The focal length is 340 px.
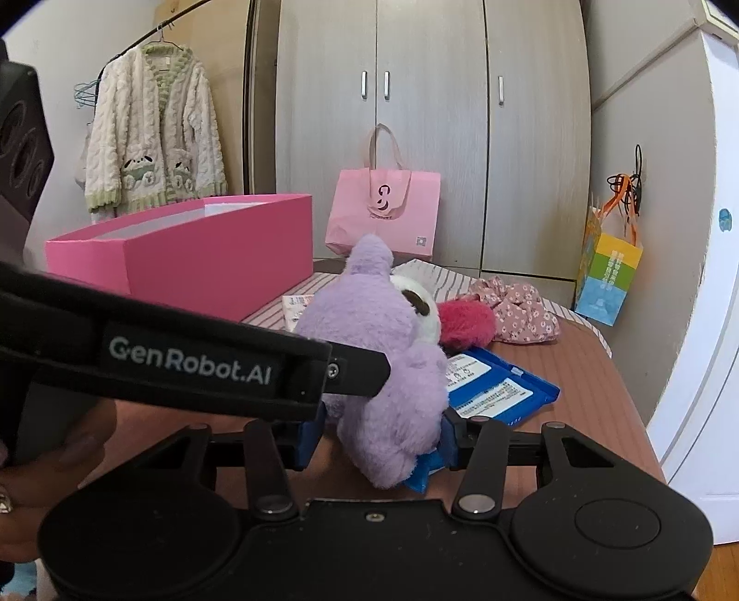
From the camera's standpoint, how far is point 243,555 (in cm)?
4.3

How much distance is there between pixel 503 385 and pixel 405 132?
0.963 m

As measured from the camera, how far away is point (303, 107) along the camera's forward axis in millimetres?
953

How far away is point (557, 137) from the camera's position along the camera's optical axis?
0.840 m

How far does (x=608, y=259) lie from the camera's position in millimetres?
579

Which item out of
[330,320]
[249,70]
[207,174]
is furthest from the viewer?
[207,174]

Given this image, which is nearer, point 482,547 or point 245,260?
point 482,547

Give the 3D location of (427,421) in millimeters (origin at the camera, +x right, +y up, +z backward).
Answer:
(21, -37, -129)

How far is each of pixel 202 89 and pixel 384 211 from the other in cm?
87.1

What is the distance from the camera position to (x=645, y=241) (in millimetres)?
558

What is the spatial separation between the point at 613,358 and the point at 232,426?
83.2 centimetres

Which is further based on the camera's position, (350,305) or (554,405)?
(554,405)

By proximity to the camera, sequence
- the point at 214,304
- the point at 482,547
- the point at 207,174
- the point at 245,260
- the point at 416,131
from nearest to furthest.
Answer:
the point at 482,547
the point at 214,304
the point at 245,260
the point at 416,131
the point at 207,174

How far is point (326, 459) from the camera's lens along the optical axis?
172mm

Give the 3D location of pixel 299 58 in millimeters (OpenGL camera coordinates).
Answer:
(-249, 897, -877)

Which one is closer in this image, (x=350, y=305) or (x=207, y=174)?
(x=350, y=305)

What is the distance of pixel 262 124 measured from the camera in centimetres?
115.9

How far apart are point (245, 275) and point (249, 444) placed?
0.870 ft

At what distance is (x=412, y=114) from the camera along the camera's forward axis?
2.984 ft

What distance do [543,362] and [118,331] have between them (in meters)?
0.295

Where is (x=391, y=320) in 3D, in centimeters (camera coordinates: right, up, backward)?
(0.8, 0.2, -15.2)

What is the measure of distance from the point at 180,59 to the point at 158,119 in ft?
0.889

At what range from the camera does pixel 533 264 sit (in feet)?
3.369
